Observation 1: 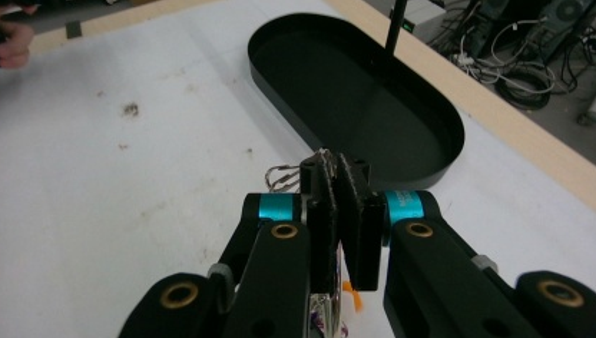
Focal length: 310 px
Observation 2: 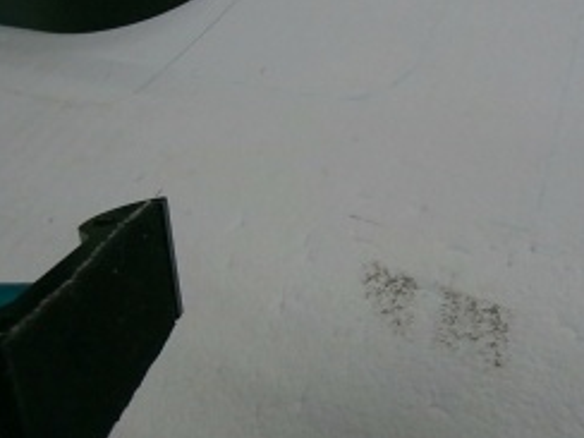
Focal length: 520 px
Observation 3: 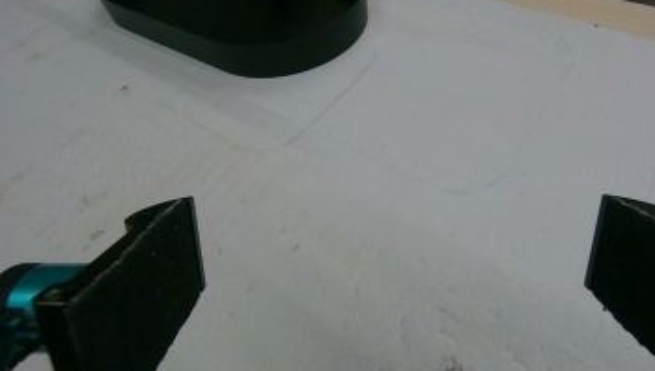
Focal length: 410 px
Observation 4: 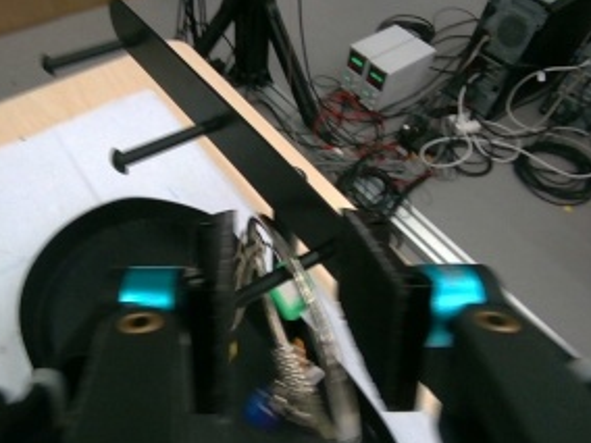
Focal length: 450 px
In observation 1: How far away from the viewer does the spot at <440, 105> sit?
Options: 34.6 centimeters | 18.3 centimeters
34.6 centimeters

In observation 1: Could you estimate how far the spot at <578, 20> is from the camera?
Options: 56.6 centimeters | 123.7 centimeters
123.7 centimeters

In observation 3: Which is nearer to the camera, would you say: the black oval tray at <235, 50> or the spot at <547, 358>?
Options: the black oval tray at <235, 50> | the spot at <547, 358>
the spot at <547, 358>

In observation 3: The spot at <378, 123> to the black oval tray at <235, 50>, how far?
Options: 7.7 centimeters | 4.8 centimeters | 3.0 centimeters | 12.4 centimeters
12.4 centimeters

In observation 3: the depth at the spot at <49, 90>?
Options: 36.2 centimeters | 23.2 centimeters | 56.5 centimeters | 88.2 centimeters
36.2 centimeters

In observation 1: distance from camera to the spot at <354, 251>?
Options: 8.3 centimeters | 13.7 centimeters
8.3 centimeters

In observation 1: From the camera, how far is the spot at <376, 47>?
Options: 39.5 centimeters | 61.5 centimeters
39.5 centimeters

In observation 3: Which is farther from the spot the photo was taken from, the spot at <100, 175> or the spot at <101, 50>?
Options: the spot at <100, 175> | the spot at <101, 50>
the spot at <101, 50>

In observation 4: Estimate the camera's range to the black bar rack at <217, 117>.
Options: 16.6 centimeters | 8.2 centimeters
16.6 centimeters

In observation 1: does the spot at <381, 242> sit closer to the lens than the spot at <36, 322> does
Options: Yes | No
Yes

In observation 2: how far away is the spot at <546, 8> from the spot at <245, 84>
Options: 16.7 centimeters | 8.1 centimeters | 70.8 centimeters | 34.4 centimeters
16.7 centimeters

